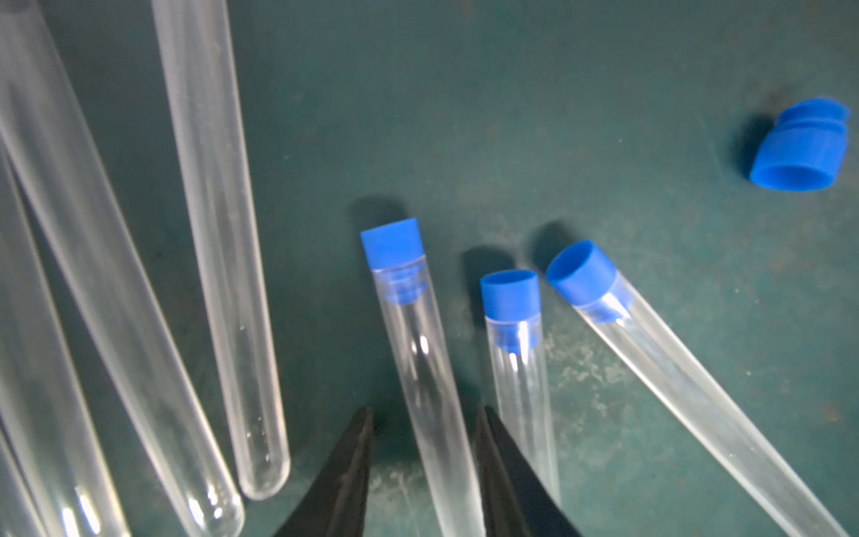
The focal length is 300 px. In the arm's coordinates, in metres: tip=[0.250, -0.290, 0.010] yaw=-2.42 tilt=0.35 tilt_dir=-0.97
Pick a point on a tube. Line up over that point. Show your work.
Tube: pixel (419, 354)
Going straight down, the gripper lands at: (426, 431)
Error right in the image ≈ -0.002 m
Error up in the image ≈ 0.026 m
Image right, in the arm's axes = (cos(yaw), sin(yaw)) = (cos(-2.42), sin(-2.42)) = (-0.751, -0.661)
Image up, in the arm's axes = (-sin(yaw), cos(yaw)) = (0.661, -0.751)
Move = error right · image right + error up · image up = -0.002 · (-0.751, -0.661) + 0.026 · (0.661, -0.751) = (0.019, -0.018) m
Target = tip + move = (0.250, -0.290) + (0.019, -0.018) = (0.269, -0.308) m
Length of the move = √(0.019² + (-0.018)²) = 0.026 m
Already lined up (within 0.02 m)? 0.026 ≥ 0.02, so no
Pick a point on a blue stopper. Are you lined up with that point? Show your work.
Blue stopper: pixel (392, 245)
Going straight down, the gripper lands at: (426, 431)
Error right in the image ≈ -0.009 m
Error up in the image ≈ 0.056 m
Image right, in the arm's axes = (cos(yaw), sin(yaw)) = (cos(-2.42), sin(-2.42)) = (-0.751, -0.661)
Image up, in the arm's axes = (-sin(yaw), cos(yaw)) = (0.661, -0.751)
Move = error right · image right + error up · image up = -0.009 · (-0.751, -0.661) + 0.056 · (0.661, -0.751) = (0.044, -0.036) m
Target = tip + move = (0.250, -0.290) + (0.044, -0.036) = (0.294, -0.326) m
Length of the move = √(0.044² + (-0.036)²) = 0.057 m
Lined up (within 0.02 m)? 0.057 ≥ 0.02, so no
